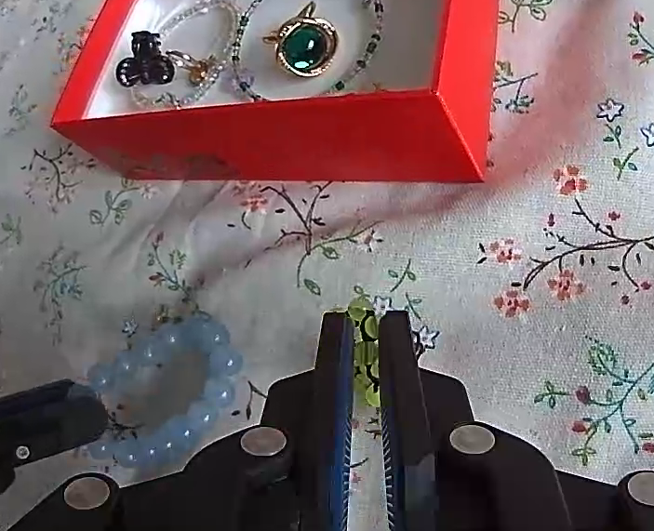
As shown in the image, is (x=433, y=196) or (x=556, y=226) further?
(x=433, y=196)

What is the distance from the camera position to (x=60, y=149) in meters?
0.30

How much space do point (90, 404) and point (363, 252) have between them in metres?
0.12

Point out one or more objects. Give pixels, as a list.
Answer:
- yellow-green beaded bracelet (362, 338)

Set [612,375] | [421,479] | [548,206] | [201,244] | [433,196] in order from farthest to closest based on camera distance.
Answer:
[201,244], [433,196], [548,206], [612,375], [421,479]

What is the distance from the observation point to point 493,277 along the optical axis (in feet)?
0.60

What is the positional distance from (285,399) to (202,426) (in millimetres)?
114

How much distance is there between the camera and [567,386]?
0.16 meters

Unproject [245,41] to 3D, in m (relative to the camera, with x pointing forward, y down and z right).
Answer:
(0.214, -0.088, -0.034)

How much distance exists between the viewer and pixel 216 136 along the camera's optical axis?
20.0 centimetres

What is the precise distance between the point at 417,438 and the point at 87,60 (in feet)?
0.77

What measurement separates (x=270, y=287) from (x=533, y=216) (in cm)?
9.6

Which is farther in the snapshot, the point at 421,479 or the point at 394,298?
the point at 394,298

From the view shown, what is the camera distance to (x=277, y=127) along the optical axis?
0.599ft

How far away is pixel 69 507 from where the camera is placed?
0.234 ft

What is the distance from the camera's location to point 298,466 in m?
0.09

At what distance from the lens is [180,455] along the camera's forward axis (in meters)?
0.20

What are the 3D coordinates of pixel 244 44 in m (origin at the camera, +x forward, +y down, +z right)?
(0.214, -0.087, -0.034)
